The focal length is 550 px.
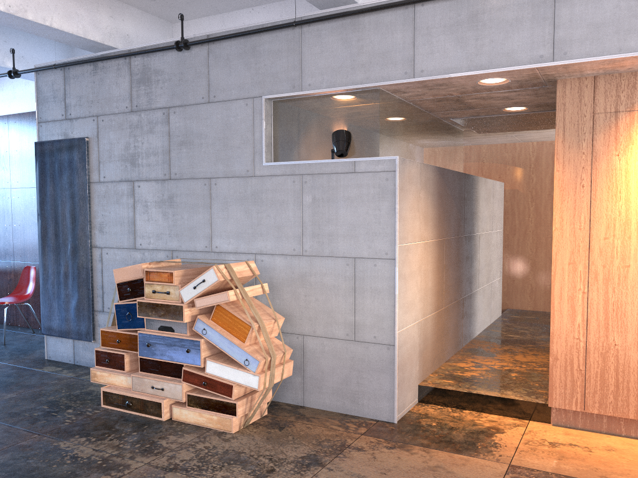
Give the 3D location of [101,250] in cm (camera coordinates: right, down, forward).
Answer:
(-258, -1, 591)

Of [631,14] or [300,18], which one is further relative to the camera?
[300,18]

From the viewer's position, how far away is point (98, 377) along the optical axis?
497 cm

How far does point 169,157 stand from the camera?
539cm

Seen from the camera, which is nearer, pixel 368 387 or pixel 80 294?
pixel 368 387

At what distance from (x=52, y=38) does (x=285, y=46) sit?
2629 millimetres

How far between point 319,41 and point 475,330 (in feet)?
13.0

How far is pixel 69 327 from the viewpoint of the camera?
617 centimetres

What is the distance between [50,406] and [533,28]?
4967 mm

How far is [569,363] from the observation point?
430 centimetres

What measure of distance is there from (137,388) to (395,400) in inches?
86.4

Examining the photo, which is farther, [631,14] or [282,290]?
[282,290]

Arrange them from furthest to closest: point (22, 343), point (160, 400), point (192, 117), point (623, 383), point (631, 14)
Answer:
point (22, 343) → point (192, 117) → point (160, 400) → point (623, 383) → point (631, 14)

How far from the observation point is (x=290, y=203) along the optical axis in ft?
15.7

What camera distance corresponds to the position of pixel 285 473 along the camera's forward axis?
361 centimetres

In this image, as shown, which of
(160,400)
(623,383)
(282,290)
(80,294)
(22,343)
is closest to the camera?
(623,383)

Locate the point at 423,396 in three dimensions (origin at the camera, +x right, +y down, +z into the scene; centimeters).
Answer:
(73, 130, 492)

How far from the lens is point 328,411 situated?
4741 millimetres

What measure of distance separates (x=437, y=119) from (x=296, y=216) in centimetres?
209

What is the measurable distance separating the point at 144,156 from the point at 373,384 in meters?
3.21

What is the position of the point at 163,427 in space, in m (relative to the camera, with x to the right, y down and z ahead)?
(-1.42, 1.40, 4.38)

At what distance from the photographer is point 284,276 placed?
487cm

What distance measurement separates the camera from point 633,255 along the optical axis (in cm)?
405
